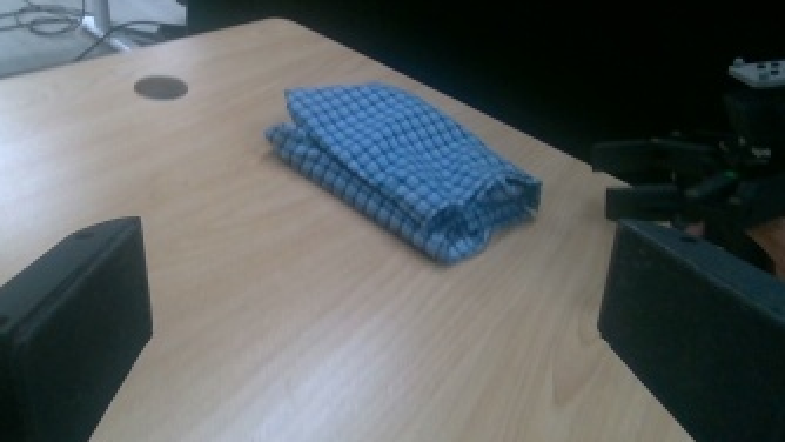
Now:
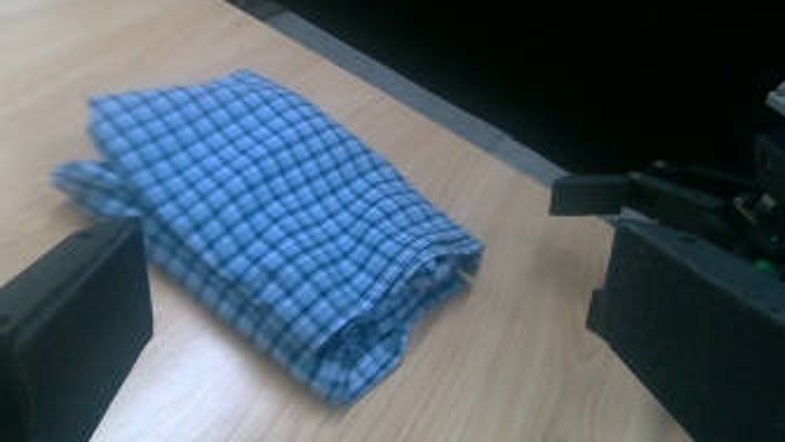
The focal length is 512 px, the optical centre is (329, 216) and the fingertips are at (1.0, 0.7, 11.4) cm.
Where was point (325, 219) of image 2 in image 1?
[432, 160]
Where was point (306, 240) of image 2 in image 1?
[420, 166]
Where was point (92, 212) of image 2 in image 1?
[288, 153]
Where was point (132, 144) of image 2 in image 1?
[313, 113]
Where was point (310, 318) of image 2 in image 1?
[426, 201]
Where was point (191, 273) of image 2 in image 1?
[349, 186]
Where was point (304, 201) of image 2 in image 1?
[418, 149]
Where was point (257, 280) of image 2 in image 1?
[392, 184]
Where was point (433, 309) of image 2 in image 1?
[506, 226]
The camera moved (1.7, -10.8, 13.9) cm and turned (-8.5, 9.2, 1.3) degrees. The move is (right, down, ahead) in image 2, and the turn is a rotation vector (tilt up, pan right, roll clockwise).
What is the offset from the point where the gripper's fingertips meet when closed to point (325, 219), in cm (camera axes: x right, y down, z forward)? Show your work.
Match in image 1: (432, 160)
Lens distortion: small
With the camera's turn undone = (432, 160) rotated by (8.5, -9.2, -1.3) degrees = (348, 82)
Shift in y = 82 - 219 = -137 px
Pixels from centre = 82 - 216 = -134 px
Depth = (focal length * move down - pixels from centre * move ahead) / shift = (512 * (-10.8) - (-134) * 13.9) / (-137) = (-5529.6 - (-1862.6)) / (-137) = -3667 / (-137) = 26.8 cm
Right of the camera = (x - centre x) * depth / focal length = (325 - 329) * 26.8 / 512 = -0.2 cm
Down from the camera = (y - centre y) * depth / focal length = (219 - 216) * 26.8 / 512 = 0.2 cm
From the fingertips = (right, down, depth) - fingertips = (-0.2, 0.2, 26.8) - (1.0, 0.7, 11.4) = (-1.2, -0.5, 15.4) cm
If I closed now, would that point be between the fingertips? no
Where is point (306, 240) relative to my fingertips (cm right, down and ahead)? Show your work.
Match in image 1: (420, 166)
Lens distortion: small
With the camera's turn undone = (420, 166) rotated by (8.5, -9.2, -1.3) degrees = (336, 88)
Shift in y = 88 - 240 = -152 px
Pixels from centre = 88 - 216 = -128 px
Depth = (focal length * move down - pixels from centre * move ahead) / shift = (512 * (-10.8) - (-128) * 13.9) / (-152) = (-5529.6 - (-1779.2)) / (-152) = -3750.4 / (-152) = 24.7 cm
Right of the camera = (x - centre x) * depth / focal length = (306 - 329) * 24.7 / 512 = -1.1 cm
Down from the camera = (y - centre y) * depth / focal length = (240 - 216) * 24.7 / 512 = 1.2 cm
From the fingertips = (right, down, depth) - fingertips = (-1.1, 1.2, 24.7) - (1.0, 0.7, 11.4) = (-2.1, 0.5, 13.3) cm
If I closed now, would that point be between the fingertips? no
